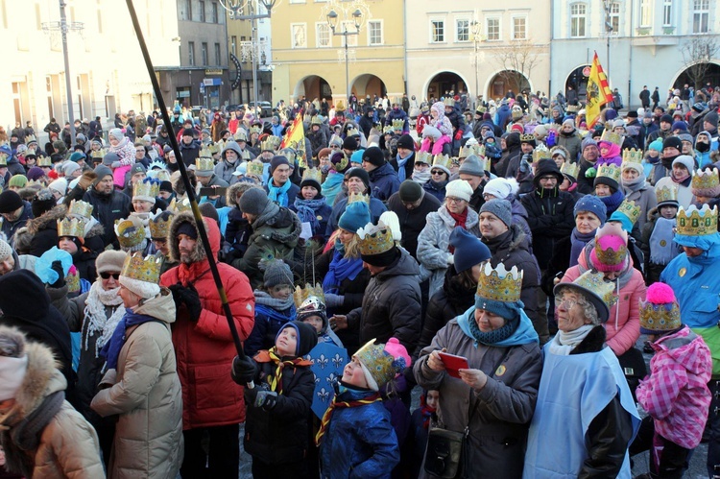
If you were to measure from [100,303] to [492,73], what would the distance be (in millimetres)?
49050

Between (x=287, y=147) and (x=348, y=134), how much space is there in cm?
345

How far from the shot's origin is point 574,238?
671 cm

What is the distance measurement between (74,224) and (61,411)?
3.77 metres

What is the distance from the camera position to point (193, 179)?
10898mm

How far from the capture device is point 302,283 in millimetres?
6586

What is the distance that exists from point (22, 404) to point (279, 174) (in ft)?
20.3

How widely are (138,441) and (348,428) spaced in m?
1.11

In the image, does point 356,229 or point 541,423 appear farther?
point 356,229

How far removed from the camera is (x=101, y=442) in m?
5.27

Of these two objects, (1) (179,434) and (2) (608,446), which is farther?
(1) (179,434)

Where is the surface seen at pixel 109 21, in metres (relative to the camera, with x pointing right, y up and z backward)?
(-11.35, 9.89, -38.25)

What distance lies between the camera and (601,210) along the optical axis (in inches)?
259

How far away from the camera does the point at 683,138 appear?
11750 mm

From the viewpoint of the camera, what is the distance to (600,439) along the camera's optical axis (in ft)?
11.9

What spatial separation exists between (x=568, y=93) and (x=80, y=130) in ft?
104

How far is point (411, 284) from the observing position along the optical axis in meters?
5.17

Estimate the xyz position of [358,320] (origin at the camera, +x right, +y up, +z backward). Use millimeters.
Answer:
(-10, -550, -5742)

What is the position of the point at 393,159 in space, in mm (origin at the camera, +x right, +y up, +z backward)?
(539, 1297, -13719)

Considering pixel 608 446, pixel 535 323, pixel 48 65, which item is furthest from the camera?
pixel 48 65

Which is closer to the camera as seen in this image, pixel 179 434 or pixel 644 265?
pixel 179 434

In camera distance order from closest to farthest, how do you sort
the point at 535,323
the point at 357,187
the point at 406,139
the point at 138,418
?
1. the point at 138,418
2. the point at 535,323
3. the point at 357,187
4. the point at 406,139

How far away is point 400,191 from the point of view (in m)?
7.38
